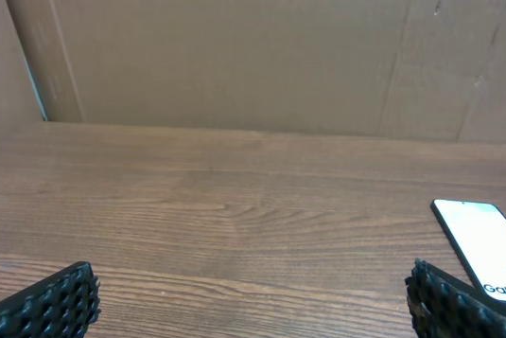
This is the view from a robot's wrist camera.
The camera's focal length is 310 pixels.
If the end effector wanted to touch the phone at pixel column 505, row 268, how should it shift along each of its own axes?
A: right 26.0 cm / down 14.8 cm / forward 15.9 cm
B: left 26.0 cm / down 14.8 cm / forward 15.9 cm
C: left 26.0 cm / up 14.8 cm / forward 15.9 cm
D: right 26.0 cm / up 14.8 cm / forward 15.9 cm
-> A: right 26.0 cm / down 14.8 cm / forward 15.9 cm
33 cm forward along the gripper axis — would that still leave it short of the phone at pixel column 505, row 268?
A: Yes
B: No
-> B: No
